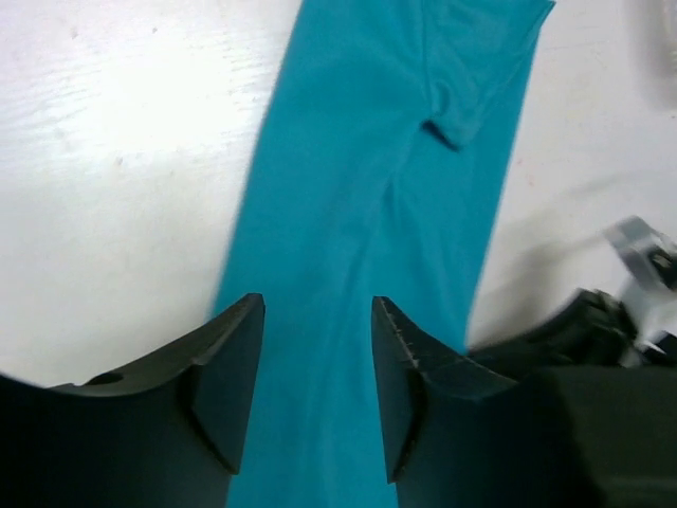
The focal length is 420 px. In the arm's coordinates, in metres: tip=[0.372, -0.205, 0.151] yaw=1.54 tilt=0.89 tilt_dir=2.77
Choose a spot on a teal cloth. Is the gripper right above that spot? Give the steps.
Teal cloth: at (382, 156)
Where the gripper would land: (245, 270)
Error right in the image ≈ 0.099 m
Error up in the image ≈ 0.081 m
Image right, in the arm's axes = (cos(yaw), sin(yaw)) = (cos(1.54), sin(1.54)) = (0.031, 1.000)
Image up, in the arm's axes = (-sin(yaw), cos(yaw)) = (-1.000, 0.031)
Move = error right · image right + error up · image up = 0.099 · (0.031, 1.000) + 0.081 · (-1.000, 0.031) = (-0.078, 0.102) m
New position = tip + move = (0.372, -0.205) + (-0.078, 0.102) = (0.294, -0.103) m
Length of the move = √((-0.078)² + 0.102²) = 0.128 m
Lined up (within 0.02 m)? 0.128 ≥ 0.02, so no
